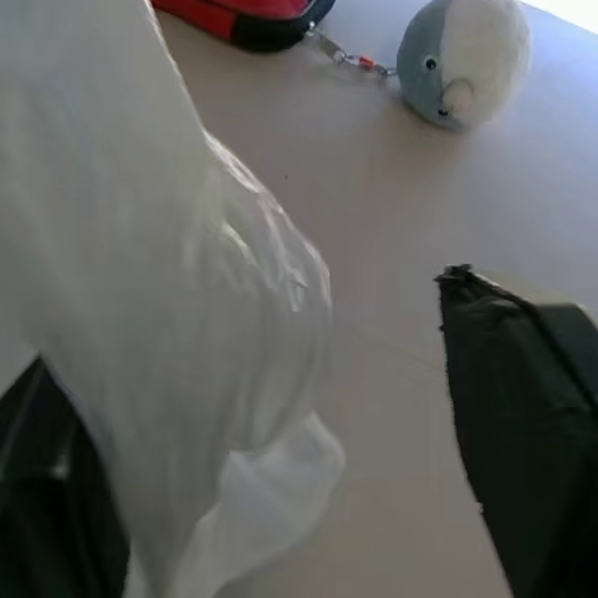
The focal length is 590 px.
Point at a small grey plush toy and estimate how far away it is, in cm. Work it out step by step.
Position in the image: (464, 54)
Endpoints: (403, 37), (524, 77)
Size in pixels = sqrt((524 - 403)^2 + (77 - 37)^2) = 127 px
Actual size: about 7.3 cm
Depth = focal length * actual size / size in pixels = 590 * 7.3 / 127 = 33.9 cm
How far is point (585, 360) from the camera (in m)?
0.07
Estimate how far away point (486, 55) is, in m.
0.32
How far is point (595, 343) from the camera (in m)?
0.07
